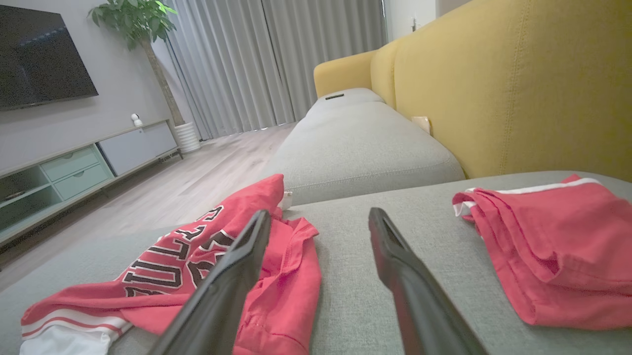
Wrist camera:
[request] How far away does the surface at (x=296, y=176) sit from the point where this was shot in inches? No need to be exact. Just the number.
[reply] 25
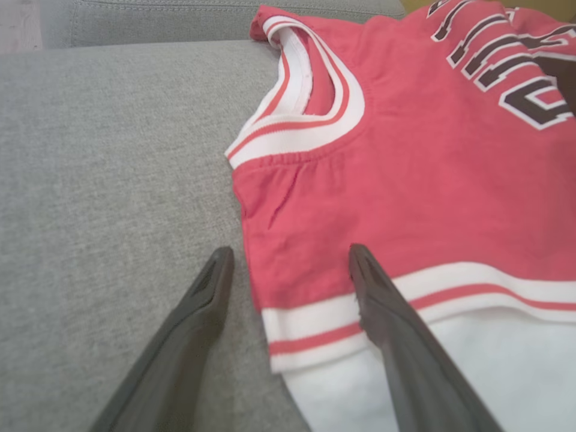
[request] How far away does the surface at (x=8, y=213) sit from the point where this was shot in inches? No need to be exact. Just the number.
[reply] 4
